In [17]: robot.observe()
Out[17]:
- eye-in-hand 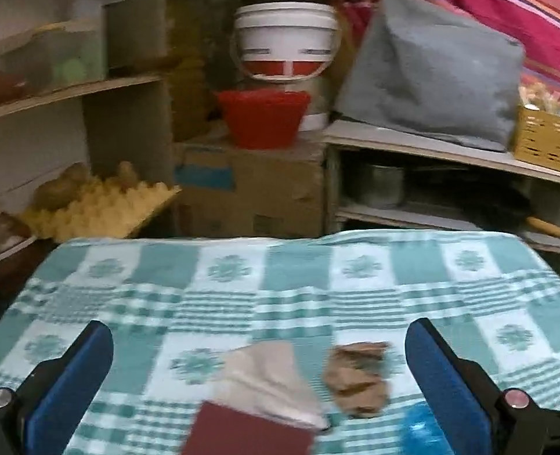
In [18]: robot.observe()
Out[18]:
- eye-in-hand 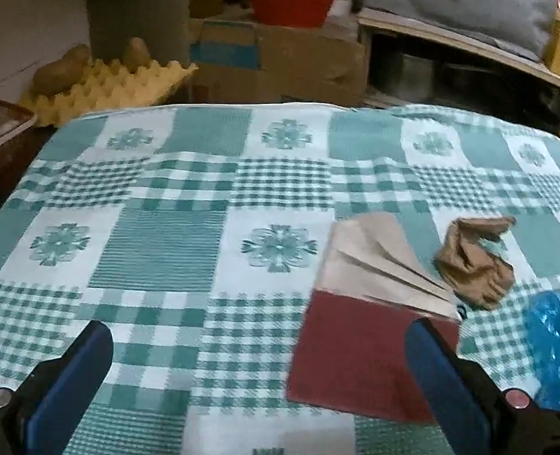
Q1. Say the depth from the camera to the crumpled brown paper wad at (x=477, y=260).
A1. 19.9 centimeters.

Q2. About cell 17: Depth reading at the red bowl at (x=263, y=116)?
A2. 78.2 centimeters.

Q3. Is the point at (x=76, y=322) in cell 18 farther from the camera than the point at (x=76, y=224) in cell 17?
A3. No.

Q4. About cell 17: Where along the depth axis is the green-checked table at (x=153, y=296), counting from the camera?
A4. 37.7 centimeters.

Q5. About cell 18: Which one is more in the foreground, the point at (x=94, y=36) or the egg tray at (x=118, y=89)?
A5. The egg tray at (x=118, y=89).

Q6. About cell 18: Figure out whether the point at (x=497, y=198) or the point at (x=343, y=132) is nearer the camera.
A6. The point at (x=497, y=198).

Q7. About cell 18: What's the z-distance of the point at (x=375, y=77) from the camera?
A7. 84.1 centimeters.

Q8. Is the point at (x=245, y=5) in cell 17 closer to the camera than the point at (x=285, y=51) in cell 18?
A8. No.

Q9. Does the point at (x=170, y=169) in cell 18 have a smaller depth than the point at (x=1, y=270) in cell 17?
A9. Yes.

